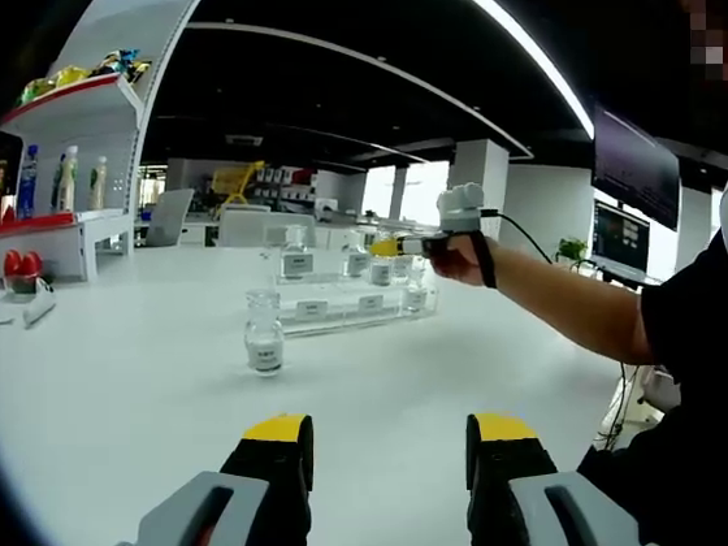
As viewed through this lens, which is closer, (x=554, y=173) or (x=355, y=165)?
(x=554, y=173)

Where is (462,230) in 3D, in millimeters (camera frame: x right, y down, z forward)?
(146, -65, 391)

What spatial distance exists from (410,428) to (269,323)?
0.589 feet

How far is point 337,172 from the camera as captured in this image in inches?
223.48

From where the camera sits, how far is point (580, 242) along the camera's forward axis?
2.27 metres

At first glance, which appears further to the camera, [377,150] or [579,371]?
[377,150]

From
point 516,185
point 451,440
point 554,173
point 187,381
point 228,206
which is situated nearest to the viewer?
point 451,440

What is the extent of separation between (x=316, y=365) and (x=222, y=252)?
2.624 feet

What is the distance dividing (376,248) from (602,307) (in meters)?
0.36

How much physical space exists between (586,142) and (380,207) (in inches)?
163.30

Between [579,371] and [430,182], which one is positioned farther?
[430,182]

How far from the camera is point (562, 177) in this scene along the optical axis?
3.79m

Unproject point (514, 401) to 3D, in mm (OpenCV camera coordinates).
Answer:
(178, 154, 268)

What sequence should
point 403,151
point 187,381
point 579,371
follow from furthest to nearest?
point 403,151
point 579,371
point 187,381

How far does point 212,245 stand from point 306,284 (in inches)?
84.45

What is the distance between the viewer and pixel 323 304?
415mm

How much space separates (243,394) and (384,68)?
3.32 meters

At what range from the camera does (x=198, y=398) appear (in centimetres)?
21.8

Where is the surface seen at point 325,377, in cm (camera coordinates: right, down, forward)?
(-4.6, 12.0, 29.9)

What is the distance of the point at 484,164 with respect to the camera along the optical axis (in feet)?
13.00

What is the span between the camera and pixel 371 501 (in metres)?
0.14

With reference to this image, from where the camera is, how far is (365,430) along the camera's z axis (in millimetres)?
220

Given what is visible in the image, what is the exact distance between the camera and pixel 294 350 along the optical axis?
1.156 ft
